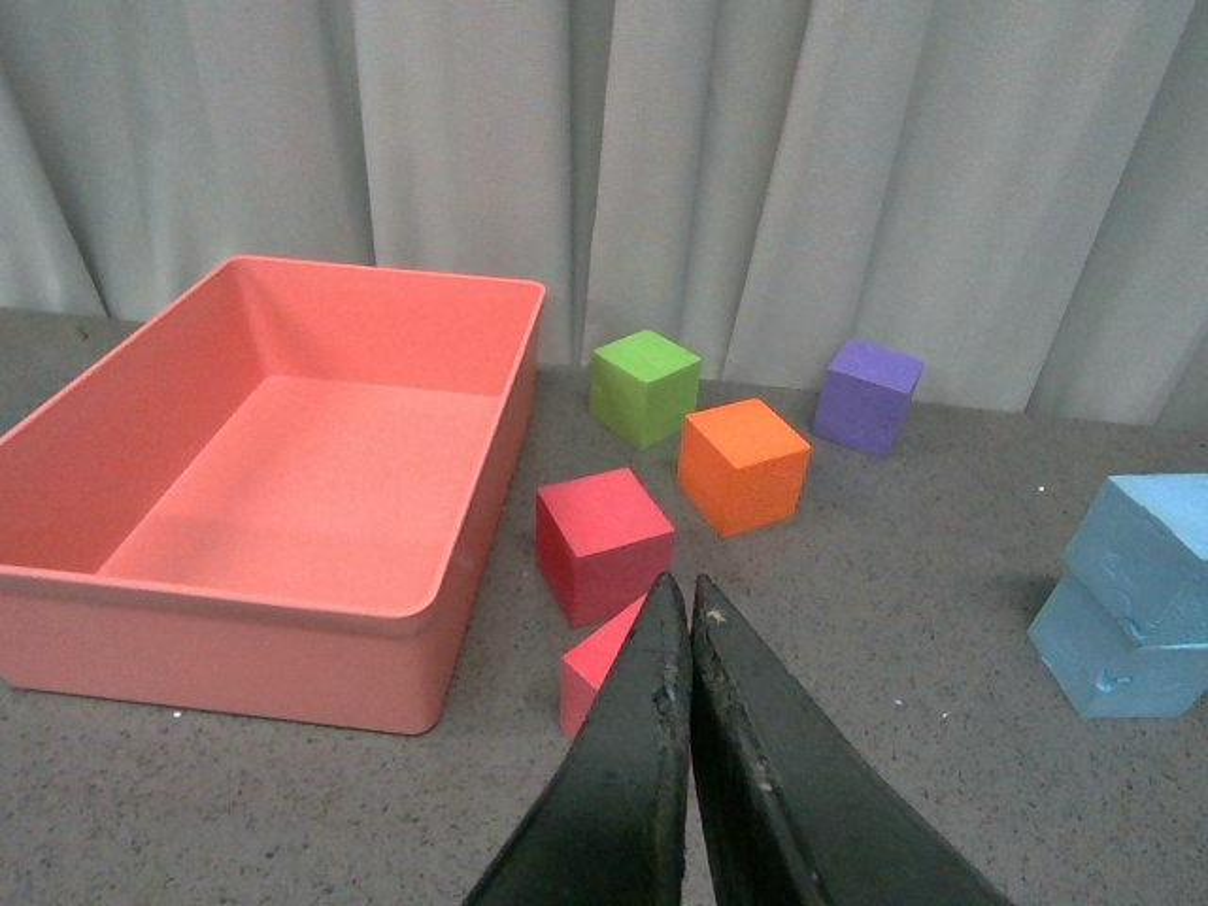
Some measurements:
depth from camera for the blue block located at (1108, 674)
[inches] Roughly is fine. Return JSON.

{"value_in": 15}

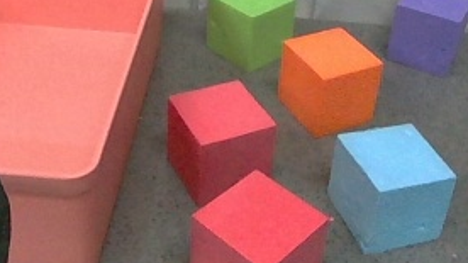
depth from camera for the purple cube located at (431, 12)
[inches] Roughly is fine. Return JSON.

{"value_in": 25}

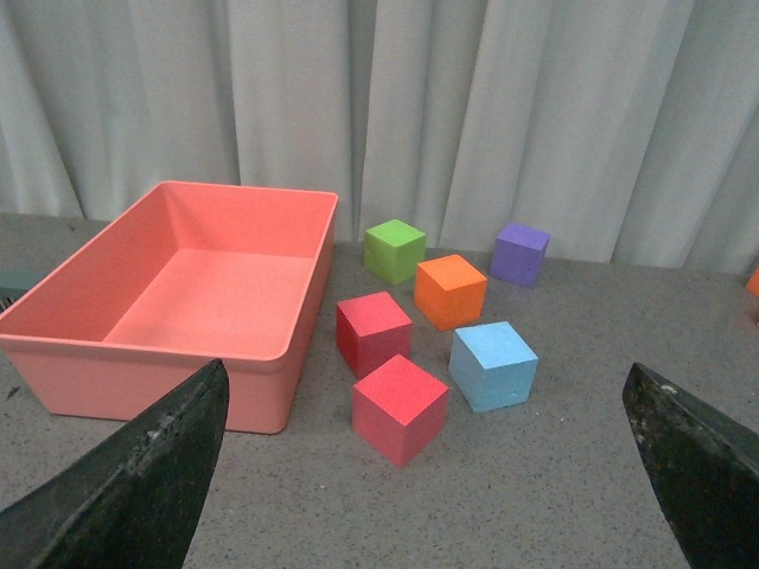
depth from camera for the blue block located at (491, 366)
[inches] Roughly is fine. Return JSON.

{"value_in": 17}

